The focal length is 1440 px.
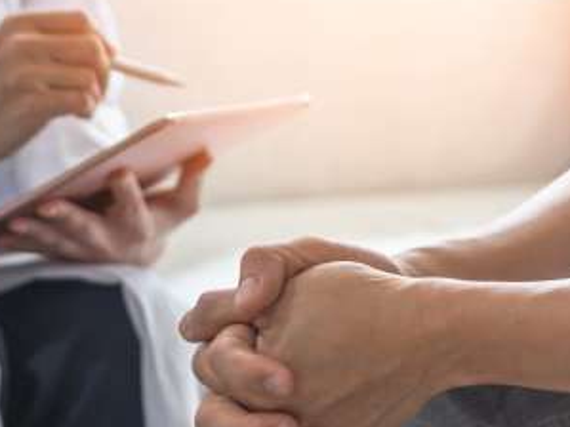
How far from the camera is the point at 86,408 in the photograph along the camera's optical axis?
3.74 ft

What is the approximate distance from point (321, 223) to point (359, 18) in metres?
0.25

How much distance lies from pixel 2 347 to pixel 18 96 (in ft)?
0.69

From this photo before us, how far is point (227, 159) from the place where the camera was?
168cm

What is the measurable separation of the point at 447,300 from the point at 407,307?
0.07 ft

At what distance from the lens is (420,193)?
1.75m

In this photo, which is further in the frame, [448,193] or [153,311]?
[448,193]

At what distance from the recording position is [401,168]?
175cm

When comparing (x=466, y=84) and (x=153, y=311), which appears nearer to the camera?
(x=153, y=311)

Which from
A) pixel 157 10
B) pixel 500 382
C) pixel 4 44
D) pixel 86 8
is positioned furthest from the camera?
pixel 157 10

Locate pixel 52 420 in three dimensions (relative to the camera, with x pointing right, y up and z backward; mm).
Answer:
(-187, -166, -1158)

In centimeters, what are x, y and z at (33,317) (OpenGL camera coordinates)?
(-20, -8, -117)

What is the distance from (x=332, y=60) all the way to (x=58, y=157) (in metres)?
0.49

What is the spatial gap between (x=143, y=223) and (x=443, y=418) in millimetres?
399

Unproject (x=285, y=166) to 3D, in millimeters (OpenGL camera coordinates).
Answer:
(0, 55, -1701)

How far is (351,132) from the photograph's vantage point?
1714 mm

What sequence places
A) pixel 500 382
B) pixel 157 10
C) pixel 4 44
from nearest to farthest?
pixel 500 382 → pixel 4 44 → pixel 157 10

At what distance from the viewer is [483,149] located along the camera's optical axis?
69.5 inches

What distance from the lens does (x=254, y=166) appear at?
5.56 ft

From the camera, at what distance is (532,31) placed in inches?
68.7

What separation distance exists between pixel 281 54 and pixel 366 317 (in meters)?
0.94

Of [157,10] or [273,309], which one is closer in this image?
[273,309]

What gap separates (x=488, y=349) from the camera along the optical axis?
758mm
